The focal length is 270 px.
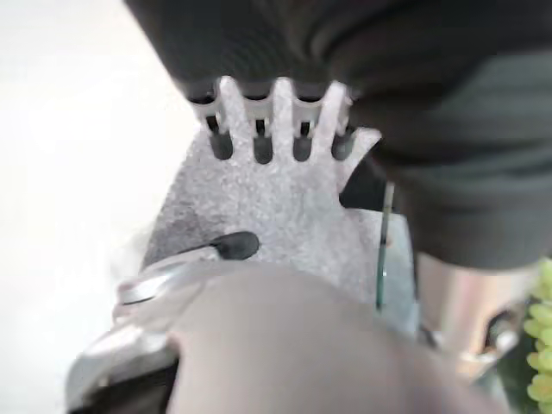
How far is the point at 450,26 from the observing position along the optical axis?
63 mm

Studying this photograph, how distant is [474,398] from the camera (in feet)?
0.351

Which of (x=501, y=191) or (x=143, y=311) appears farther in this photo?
(x=143, y=311)

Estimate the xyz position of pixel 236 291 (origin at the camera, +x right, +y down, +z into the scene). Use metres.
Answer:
(-0.027, 0.041, 0.161)

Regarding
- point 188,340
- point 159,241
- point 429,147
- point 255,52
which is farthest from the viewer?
point 159,241

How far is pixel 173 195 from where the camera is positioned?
66.4cm

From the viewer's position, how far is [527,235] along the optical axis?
0.083m

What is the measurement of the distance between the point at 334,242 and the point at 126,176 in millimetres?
546

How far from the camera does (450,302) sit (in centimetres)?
11.3

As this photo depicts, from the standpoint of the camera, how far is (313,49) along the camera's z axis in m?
0.088

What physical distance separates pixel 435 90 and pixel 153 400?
144 millimetres

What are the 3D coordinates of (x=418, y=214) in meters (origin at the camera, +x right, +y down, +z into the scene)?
(0.045, -0.003, 0.090)

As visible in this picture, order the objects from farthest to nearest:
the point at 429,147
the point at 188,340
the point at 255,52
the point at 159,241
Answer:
1. the point at 159,241
2. the point at 188,340
3. the point at 255,52
4. the point at 429,147

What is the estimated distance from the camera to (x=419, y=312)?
136 millimetres

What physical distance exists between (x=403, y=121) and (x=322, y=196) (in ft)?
2.171

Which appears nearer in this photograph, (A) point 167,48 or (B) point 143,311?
(A) point 167,48

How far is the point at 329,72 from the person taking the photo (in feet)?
0.312

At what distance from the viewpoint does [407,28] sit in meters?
0.067

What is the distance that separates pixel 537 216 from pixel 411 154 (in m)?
0.038

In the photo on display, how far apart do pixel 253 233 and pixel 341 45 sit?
606mm

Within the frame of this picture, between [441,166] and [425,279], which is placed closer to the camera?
[441,166]

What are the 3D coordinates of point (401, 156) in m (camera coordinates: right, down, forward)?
(0.038, -0.021, 0.086)

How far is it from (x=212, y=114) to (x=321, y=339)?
0.136 m
